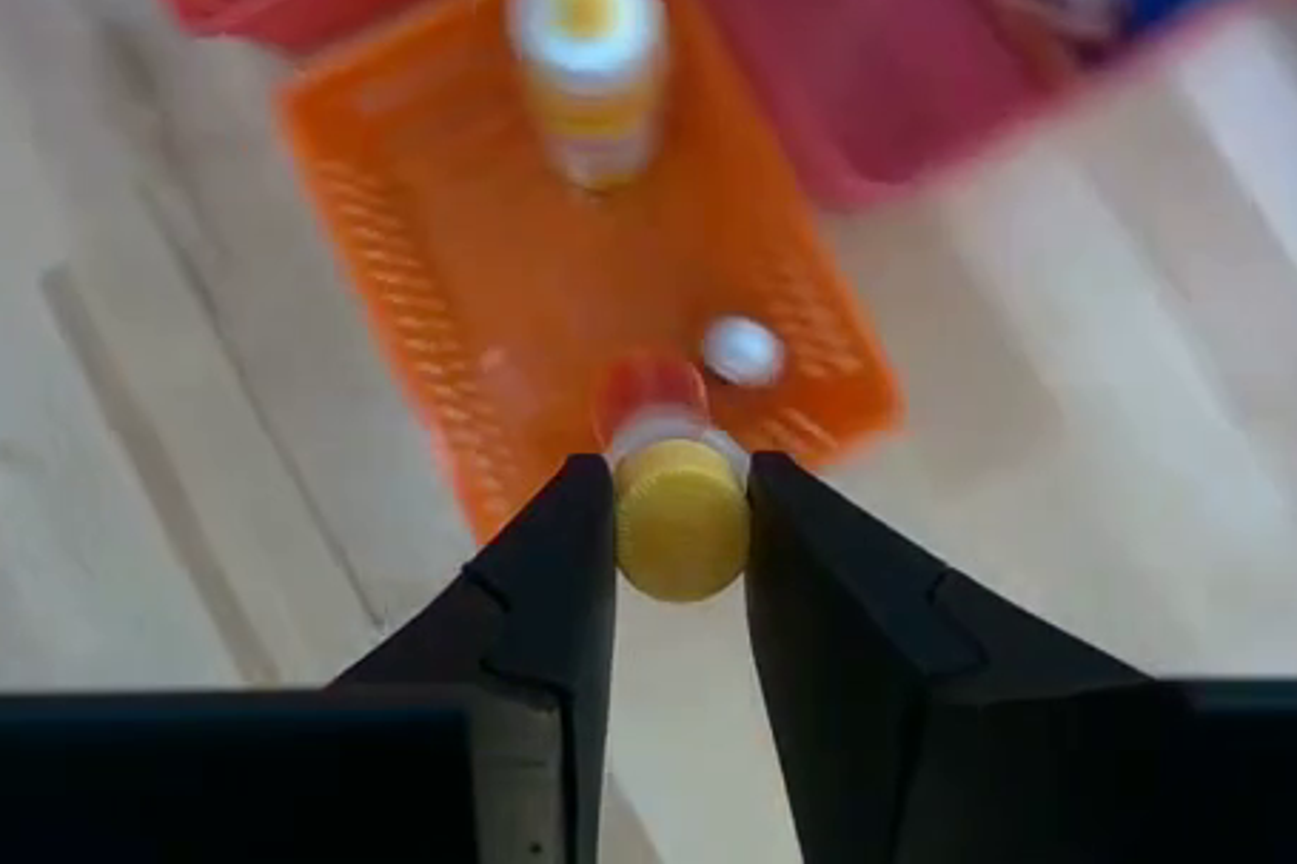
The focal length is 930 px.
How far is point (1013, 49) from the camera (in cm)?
29.5
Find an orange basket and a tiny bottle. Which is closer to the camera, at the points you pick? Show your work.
Orange basket: pixel (528, 278), depth ≈ 29.5 cm
Tiny bottle: pixel (591, 35), depth ≈ 20.0 cm
Depths: 20.0 < 29.5
Closer to the camera: tiny bottle
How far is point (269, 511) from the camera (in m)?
0.293
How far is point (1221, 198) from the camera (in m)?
0.290
